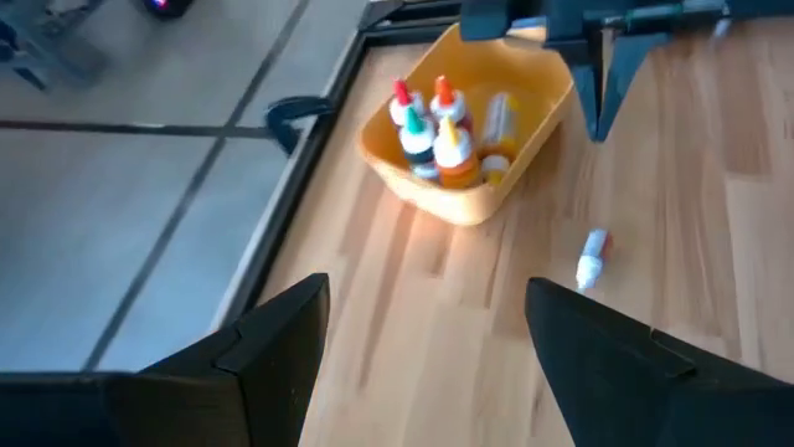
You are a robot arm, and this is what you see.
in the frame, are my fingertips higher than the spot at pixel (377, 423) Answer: Yes
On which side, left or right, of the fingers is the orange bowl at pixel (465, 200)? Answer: Right
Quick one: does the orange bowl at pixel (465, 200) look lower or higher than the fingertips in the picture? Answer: Higher
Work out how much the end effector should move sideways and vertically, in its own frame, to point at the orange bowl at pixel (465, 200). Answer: Right by 0.043 m, down by 0.036 m
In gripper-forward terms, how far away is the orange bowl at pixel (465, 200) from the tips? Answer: 0.219 m
